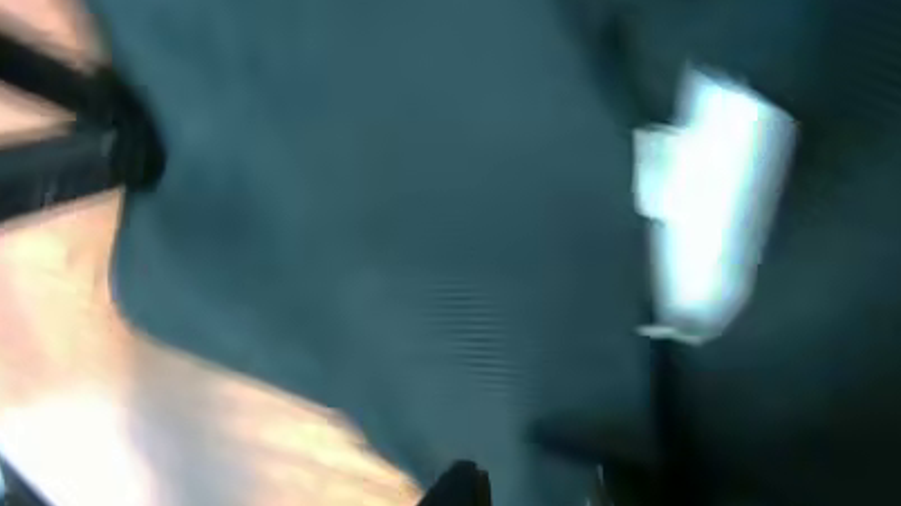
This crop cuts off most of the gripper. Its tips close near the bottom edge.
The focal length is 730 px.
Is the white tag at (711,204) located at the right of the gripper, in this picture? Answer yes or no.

Yes.

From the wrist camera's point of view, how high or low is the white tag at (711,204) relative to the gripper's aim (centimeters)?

up by 2.6

